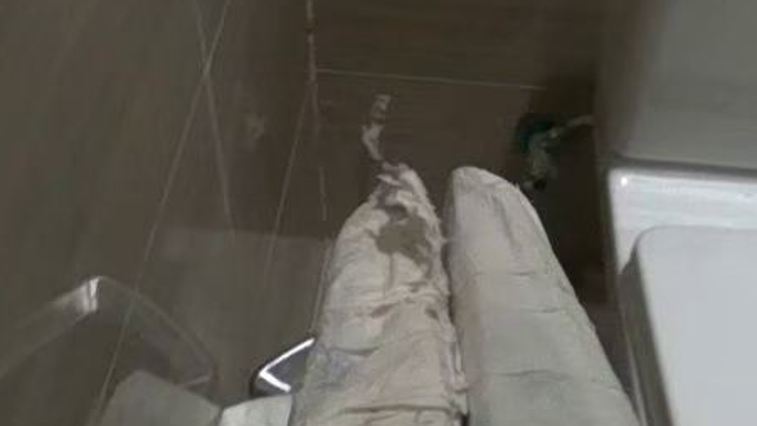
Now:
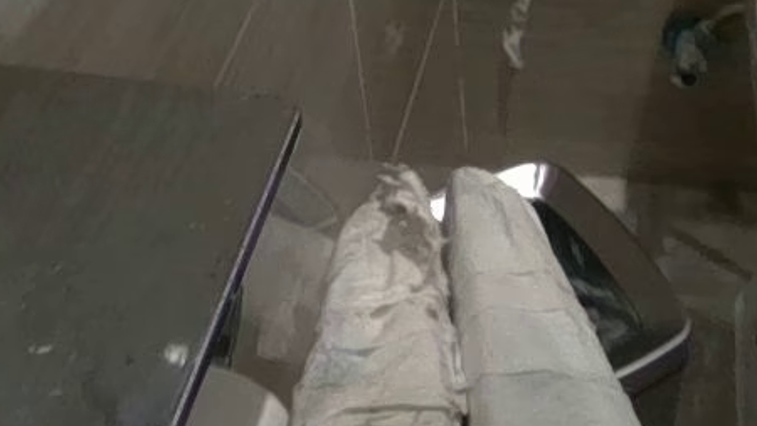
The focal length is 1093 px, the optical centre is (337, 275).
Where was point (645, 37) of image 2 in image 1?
[498, 136]
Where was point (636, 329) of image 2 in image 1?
out of view
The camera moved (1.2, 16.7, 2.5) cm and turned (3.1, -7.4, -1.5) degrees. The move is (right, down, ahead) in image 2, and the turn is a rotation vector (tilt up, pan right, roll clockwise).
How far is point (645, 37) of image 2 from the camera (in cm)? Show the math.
Same point in image 1: (498, 136)
Lens distortion: small
With the camera's turn undone = (498, 136) rotated by (-3.1, 7.4, 1.5) degrees = (648, 199)
Disparity in y = 199 - 37 = 162 px
Pixels from centre = 199 - 275 = -76 px
Depth = (focal length × move down - pixels from centre × move ahead) / disparity = (1093 × 16.7 - (-76) × 2.5) / 162 = (18253.1 - (-190)) / 162 = 18443.1 / 162 = 113.8 cm
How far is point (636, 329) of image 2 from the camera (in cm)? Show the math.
Same point in image 1: out of view, so can't triangulate
Estimated depth ≈ 78.0 cm
